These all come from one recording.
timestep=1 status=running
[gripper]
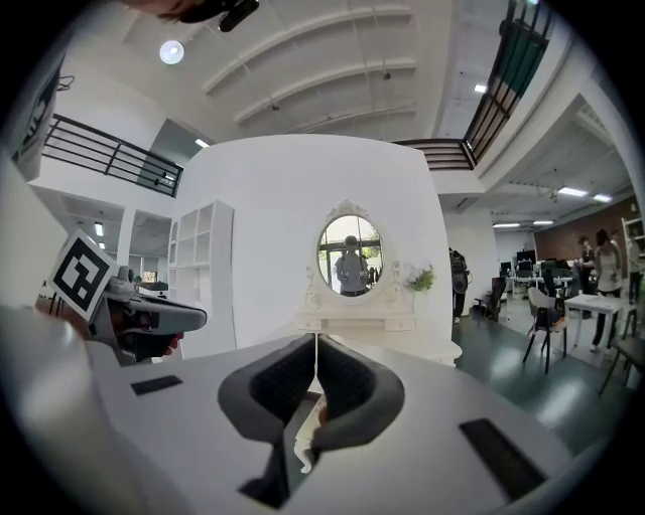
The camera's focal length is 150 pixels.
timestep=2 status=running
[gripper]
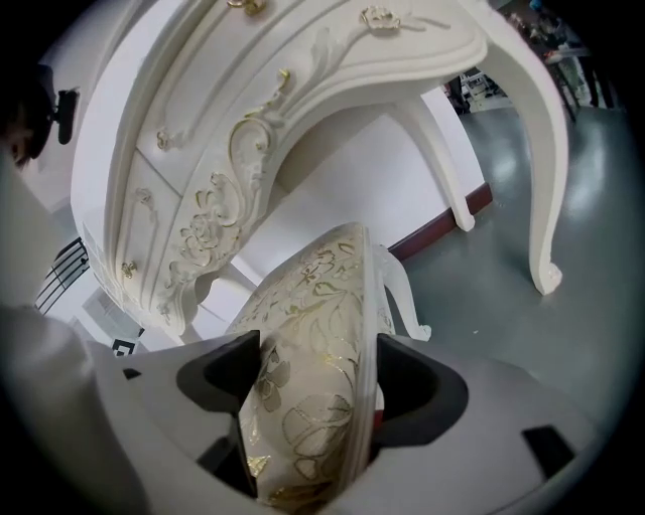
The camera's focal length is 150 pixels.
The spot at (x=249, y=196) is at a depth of 13 cm.
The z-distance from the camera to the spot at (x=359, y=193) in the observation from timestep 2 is 52 cm.
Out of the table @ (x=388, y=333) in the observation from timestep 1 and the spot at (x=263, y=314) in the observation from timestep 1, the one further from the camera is the spot at (x=263, y=314) in the observation from timestep 1.
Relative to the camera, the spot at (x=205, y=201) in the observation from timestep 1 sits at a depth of 171 cm.
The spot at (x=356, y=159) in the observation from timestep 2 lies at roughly 45 cm from the camera.
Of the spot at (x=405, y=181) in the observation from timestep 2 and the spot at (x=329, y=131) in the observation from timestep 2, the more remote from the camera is the spot at (x=405, y=181) in the observation from timestep 2.
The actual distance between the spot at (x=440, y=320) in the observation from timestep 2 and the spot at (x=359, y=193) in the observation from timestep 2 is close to 53 cm.
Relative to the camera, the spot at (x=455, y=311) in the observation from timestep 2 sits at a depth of 39 cm.
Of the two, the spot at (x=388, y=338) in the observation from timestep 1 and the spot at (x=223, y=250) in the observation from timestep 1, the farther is the spot at (x=223, y=250) in the observation from timestep 1.
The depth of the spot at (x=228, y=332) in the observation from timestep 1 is 129 cm.
